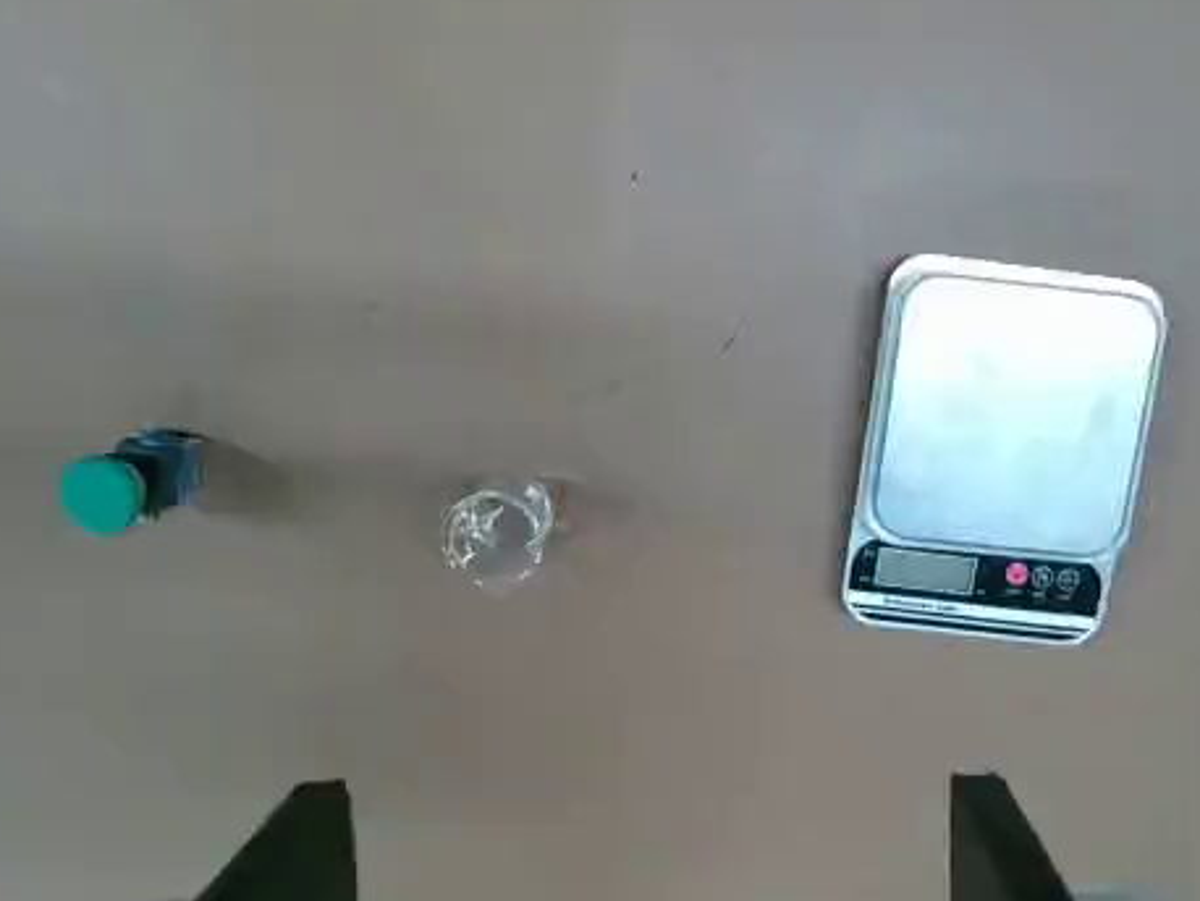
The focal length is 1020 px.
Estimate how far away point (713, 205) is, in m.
0.535
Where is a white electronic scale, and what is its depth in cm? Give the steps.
Pixel: (1007, 446)
Edge pixels: (977, 638), (1032, 268)
Span in pixels = sqrt((1032 - 977)^2 + (638 - 268)^2) = 374 px
Physical span ≈ 20.5 cm
Depth = focal length * physical span / span in pixels = 1020 * 20.5 / 374 = 55.9 cm
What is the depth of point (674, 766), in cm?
59.1
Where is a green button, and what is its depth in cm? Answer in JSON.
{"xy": [108, 491], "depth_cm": 48.1}
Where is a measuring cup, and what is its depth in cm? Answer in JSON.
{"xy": [499, 535], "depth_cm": 56.5}
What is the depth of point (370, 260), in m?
0.537
